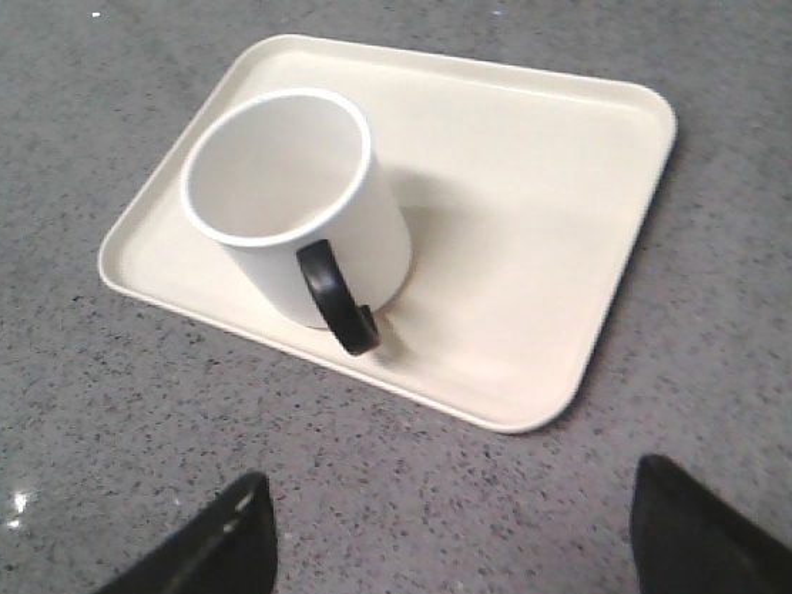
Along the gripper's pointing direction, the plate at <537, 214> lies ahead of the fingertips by 28.8 cm.
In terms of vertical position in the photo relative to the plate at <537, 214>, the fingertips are further down.
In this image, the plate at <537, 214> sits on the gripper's right.
